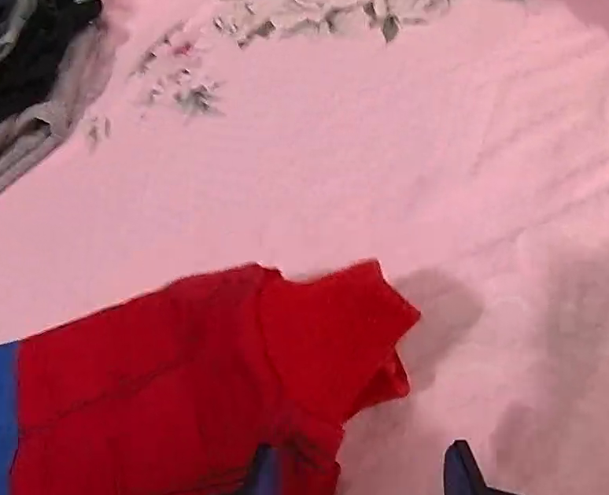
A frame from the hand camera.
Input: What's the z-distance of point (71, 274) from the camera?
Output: 30.6 centimetres
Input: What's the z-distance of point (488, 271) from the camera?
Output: 19.5 centimetres
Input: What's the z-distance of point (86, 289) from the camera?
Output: 28.9 centimetres
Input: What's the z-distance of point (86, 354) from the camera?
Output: 23.1 centimetres
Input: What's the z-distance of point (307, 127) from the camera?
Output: 29.6 centimetres
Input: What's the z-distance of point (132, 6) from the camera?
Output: 49.2 centimetres
